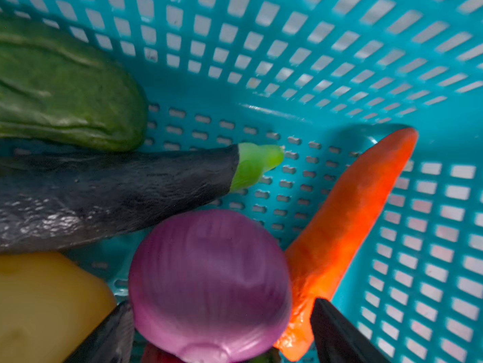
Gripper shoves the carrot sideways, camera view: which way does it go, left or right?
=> Right
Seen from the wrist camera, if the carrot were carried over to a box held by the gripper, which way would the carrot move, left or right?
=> Left
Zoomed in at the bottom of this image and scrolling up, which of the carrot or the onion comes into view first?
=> The onion
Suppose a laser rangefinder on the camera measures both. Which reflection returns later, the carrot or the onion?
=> The carrot
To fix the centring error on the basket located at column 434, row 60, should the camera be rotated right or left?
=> Right
